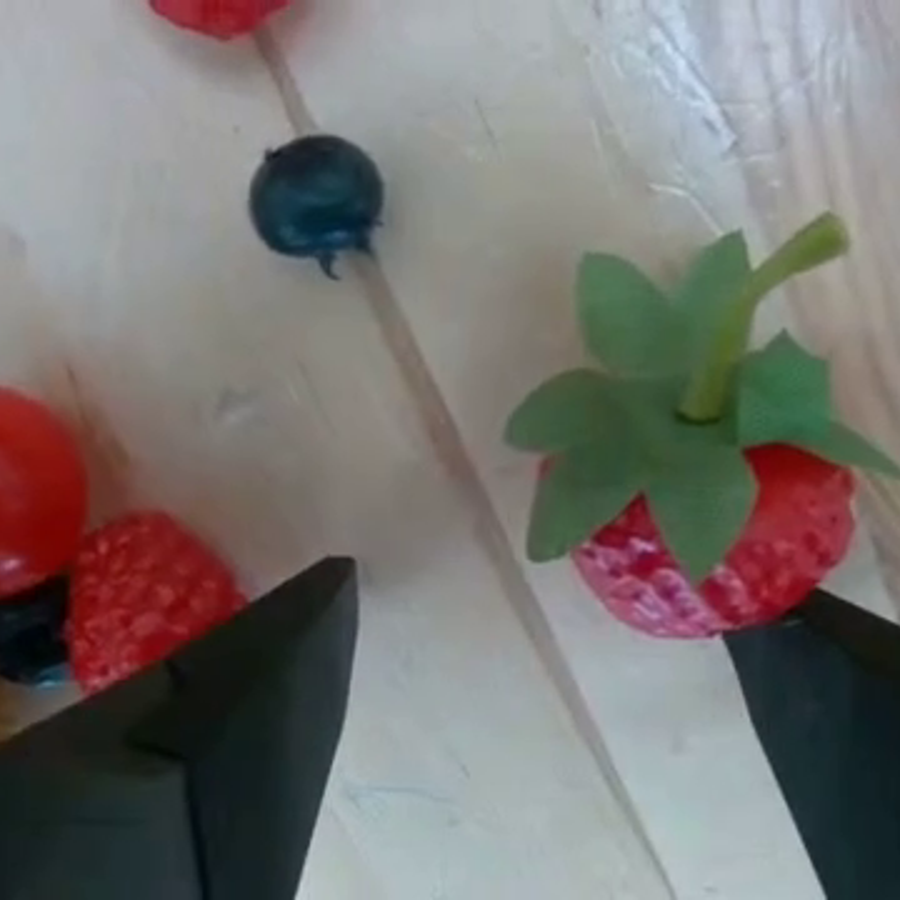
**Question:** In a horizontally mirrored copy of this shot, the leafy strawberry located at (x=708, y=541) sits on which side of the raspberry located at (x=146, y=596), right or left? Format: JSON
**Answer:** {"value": "left"}

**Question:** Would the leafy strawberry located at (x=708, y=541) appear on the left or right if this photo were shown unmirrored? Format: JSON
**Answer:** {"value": "right"}

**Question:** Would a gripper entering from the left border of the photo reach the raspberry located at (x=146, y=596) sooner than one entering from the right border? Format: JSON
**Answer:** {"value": "yes"}

